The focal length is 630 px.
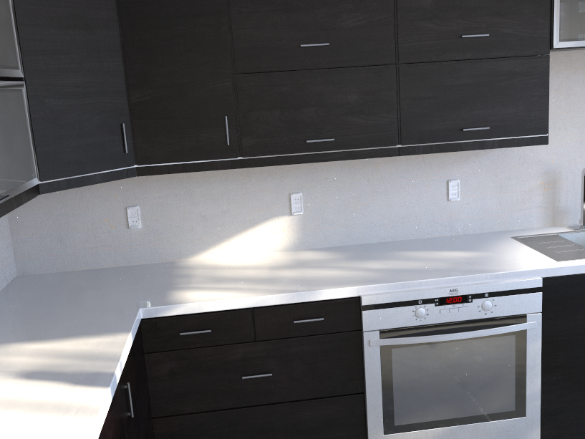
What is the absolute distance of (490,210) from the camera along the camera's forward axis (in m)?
3.33

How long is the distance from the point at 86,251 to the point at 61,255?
12 centimetres

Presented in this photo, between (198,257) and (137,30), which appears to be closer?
(137,30)

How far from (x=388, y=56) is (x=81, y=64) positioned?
129cm

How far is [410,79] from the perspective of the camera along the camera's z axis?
2812mm

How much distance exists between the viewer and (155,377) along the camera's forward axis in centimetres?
262

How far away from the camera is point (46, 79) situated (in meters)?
2.41

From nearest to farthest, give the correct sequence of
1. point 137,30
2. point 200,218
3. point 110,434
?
point 110,434 → point 137,30 → point 200,218

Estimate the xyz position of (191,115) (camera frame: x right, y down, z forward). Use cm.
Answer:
(-44, -45, 275)

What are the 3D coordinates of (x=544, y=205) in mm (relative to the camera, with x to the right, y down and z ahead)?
(1344, -76, 3355)

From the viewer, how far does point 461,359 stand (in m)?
2.71

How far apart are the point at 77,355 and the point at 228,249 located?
1203 millimetres

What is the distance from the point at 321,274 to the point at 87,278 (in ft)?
3.64

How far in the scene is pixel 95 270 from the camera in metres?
3.14

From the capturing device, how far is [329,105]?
2798 mm

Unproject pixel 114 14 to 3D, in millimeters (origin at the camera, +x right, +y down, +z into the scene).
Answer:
(-730, -843, 2621)

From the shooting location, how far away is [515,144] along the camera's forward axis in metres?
2.93

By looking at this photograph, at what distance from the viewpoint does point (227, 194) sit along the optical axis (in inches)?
125

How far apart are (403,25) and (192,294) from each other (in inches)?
58.1

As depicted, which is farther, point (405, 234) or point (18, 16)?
point (405, 234)

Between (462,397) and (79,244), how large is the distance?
1.94 m

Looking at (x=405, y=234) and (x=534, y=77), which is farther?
(x=405, y=234)

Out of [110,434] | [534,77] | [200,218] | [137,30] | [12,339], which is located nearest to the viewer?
[110,434]
